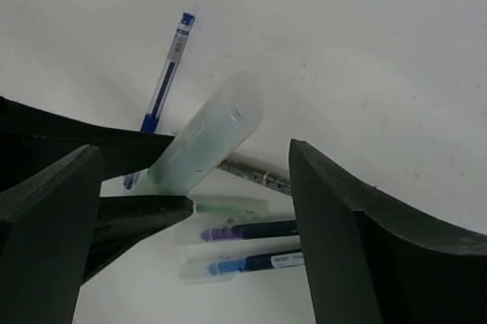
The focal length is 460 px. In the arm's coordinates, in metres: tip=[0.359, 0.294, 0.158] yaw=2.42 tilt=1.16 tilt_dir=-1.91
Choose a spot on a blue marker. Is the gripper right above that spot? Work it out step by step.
Blue marker: at (151, 120)
Where the gripper would land: (360, 155)
Error right in the image ≈ -0.167 m
Error up in the image ≈ 0.030 m
Image right, in the arm's axes = (cos(yaw), sin(yaw)) = (cos(2.42), sin(2.42)) = (-0.751, 0.661)
Image up, in the arm's axes = (-sin(yaw), cos(yaw)) = (-0.661, -0.751)
Move = error right × image right + error up × image up = -0.167 × (-0.751, 0.661) + 0.030 × (-0.661, -0.751) = (0.106, -0.133) m
Goal = tip + move = (0.359, 0.294) + (0.106, -0.133) = (0.465, 0.161) m
Distance to move = √(0.106² + (-0.133)²) = 0.170 m
Lined up (within 0.02 m)? 0.170 ≥ 0.02, so no
